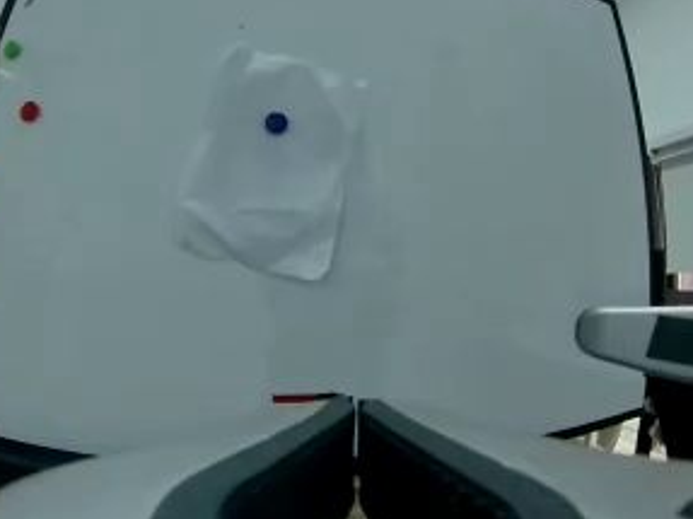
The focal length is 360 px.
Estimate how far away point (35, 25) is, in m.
0.427
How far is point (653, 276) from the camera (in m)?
0.580
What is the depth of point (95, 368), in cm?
39.6
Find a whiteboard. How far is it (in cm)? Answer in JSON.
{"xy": [493, 216], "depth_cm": 52.4}
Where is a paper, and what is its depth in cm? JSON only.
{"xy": [264, 184], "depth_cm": 46.7}
